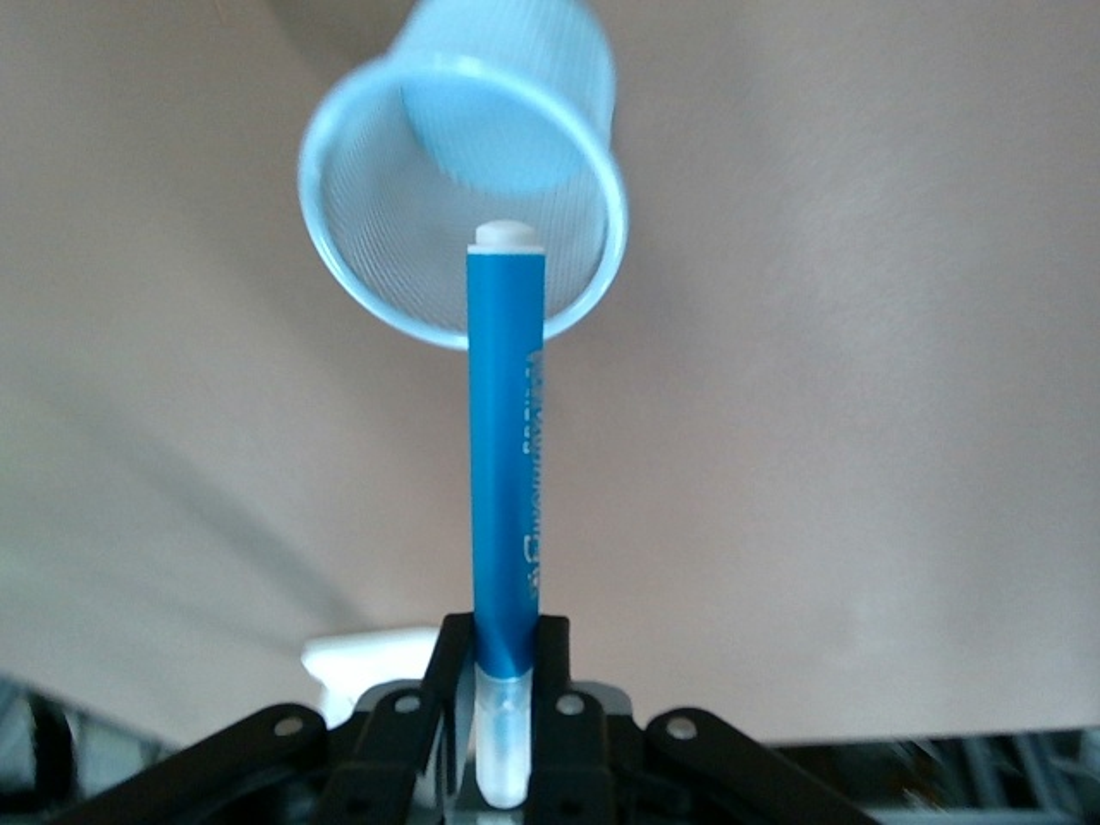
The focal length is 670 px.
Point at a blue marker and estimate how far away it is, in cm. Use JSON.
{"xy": [506, 262], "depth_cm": 12.7}
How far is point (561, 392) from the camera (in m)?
0.36
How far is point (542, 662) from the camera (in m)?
0.14
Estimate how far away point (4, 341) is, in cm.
35.7
